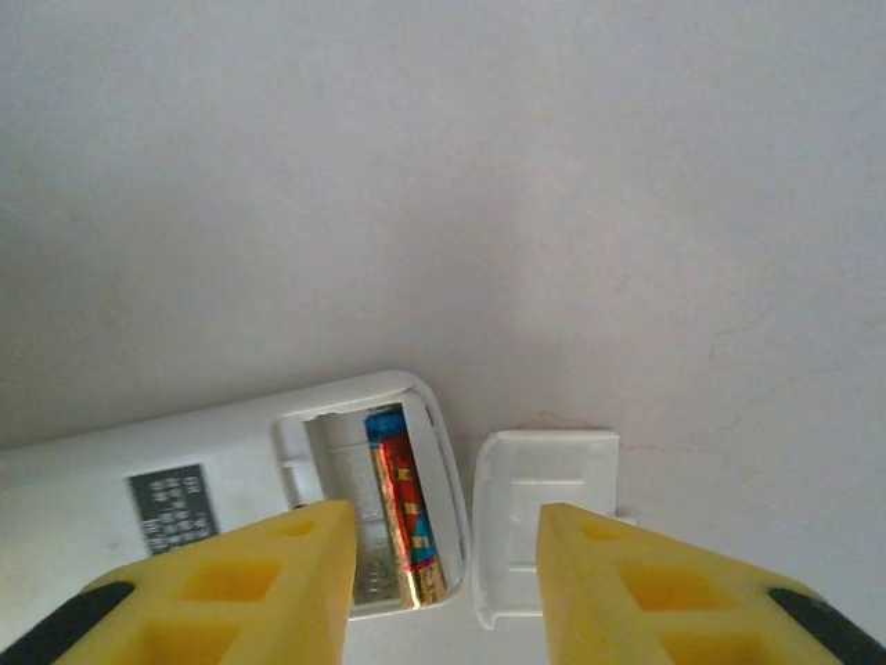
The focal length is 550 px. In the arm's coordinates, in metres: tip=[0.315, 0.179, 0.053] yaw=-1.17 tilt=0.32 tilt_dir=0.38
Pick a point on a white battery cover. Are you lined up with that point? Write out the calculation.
White battery cover: at (518, 506)
Going straight down, the gripper lands at: (446, 461)
Error right in the picture ≈ 0.018 m
Error up in the picture ≈ -0.015 m
Picture right, in the arm's axes = (cos(yaw), sin(yaw)) = (cos(-1.17), sin(-1.17)) = (0.390, -0.921)
Picture up, in the arm's axes = (-sin(yaw), cos(yaw)) = (0.921, 0.390)
Move = error right * picture right + error up * picture up = 0.018 * (0.390, -0.921) + (-0.015) * (0.921, 0.390) = (-0.007, -0.022) m
New position = tip + move = (0.315, 0.179) + (-0.007, -0.022) = (0.308, 0.157) m
Length of the move = sqrt((-0.007)^2 + (-0.022)^2) = 0.023 m
Lined up (within 0.02 m)? 0.023 >= 0.02, so no
